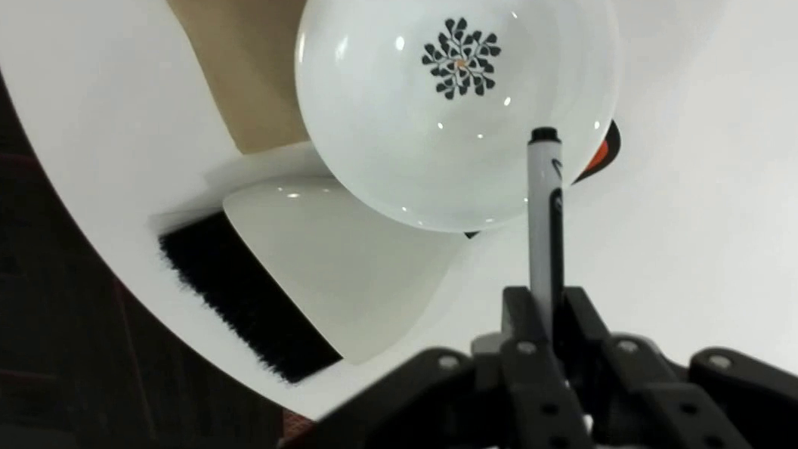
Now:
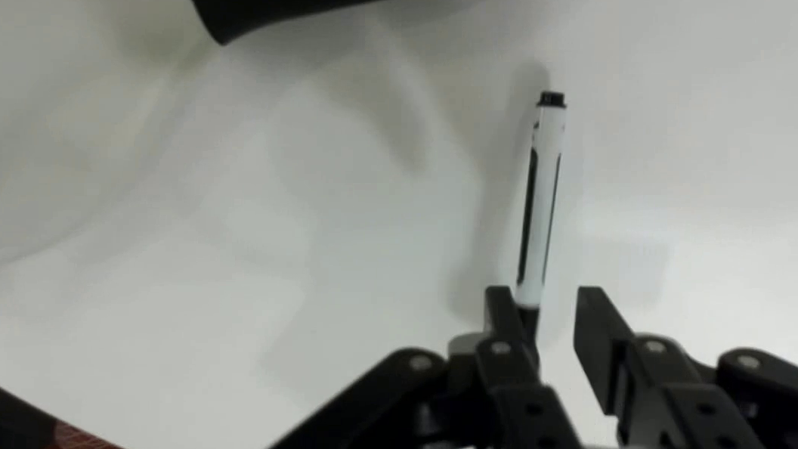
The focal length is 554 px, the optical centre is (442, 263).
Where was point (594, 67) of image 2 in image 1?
[659, 188]
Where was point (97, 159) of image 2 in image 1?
[400, 302]
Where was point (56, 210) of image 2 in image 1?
[380, 332]
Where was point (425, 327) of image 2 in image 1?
hidden
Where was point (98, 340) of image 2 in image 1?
hidden
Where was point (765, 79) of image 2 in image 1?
[761, 168]
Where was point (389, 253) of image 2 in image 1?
hidden
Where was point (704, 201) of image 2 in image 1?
[743, 236]
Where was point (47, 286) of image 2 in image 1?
[366, 370]
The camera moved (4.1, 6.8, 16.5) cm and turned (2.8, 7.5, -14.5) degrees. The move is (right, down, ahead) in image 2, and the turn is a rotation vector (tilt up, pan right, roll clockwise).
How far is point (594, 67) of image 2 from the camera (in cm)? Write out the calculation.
In image 1: (659, 188)
Lens distortion: small
Without the rotation = (659, 188) rotated by (-2.8, -7.5, 14.5) degrees = (587, 263)
Shift in y = 263 − 67 = 196 px
Pixels from centre = 263 − 263 = 0 px
Depth = (focal length × move down − pixels from centre × move ahead) / shift = (554 × 6.8 − 0 × 16.5) / 196 = (3767.2 − 0) / 196 = 3767.2 / 196 = 19.2 cm
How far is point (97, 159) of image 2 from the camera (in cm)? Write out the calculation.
In image 1: (400, 302)
Lens distortion: small
Without the rotation = (400, 302) rotated by (-2.8, -7.5, 14.5) degrees = (314, 309)
Shift in x = 314 − 97 = 217 px
Pixels from centre = 314 − 442 = -128 px
Depth = (focal length × move right − pixels from centre × move ahead) / shift = (554 × 4.1 − (-128) × 16.5) / 217 = (2271.4 − (-2112)) / 217 = 4383.4 / 217 = 20.2 cm
